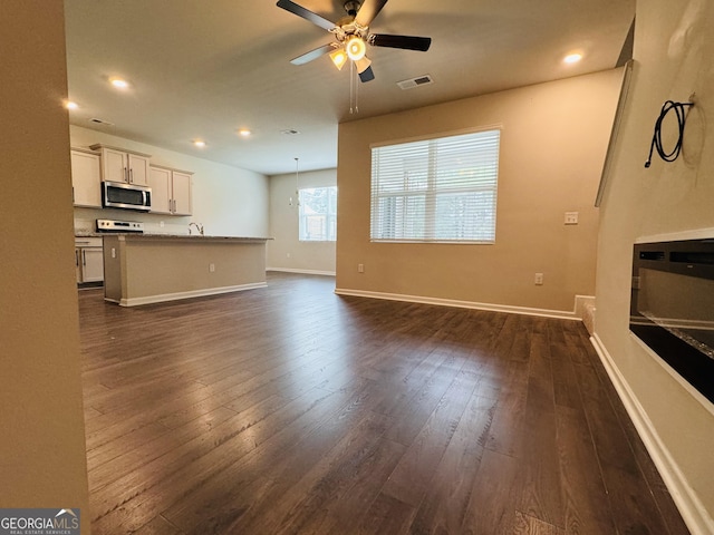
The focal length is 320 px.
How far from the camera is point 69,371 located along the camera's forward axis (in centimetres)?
65

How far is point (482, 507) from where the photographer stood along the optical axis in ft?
3.33

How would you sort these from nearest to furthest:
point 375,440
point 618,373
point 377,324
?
point 375,440 < point 618,373 < point 377,324

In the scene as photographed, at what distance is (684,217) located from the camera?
113cm

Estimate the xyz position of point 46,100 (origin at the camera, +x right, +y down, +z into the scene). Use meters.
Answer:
(-0.58, -0.31, 0.59)

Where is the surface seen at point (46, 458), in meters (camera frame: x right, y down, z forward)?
(-0.62, 0.38, 0.63)

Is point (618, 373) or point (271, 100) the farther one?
point (271, 100)

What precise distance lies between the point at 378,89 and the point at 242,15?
5.67 ft

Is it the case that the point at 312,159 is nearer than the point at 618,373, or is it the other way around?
the point at 618,373

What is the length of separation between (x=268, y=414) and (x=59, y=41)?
148 centimetres

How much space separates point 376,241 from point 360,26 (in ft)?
9.03

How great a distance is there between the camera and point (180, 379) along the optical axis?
1.90 meters

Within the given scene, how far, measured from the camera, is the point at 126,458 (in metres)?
1.21

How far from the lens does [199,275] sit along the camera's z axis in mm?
4699

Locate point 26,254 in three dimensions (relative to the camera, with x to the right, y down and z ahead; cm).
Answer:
(-60, -2, 57)

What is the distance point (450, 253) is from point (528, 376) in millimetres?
2381

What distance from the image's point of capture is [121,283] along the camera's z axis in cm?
393

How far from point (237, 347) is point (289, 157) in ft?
17.8

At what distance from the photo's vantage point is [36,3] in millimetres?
567

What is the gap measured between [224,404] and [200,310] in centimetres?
244

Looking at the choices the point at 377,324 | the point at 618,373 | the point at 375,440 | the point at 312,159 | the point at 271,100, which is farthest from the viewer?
the point at 312,159

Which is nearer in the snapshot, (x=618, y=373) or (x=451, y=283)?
(x=618, y=373)

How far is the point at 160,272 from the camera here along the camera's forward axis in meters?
4.21
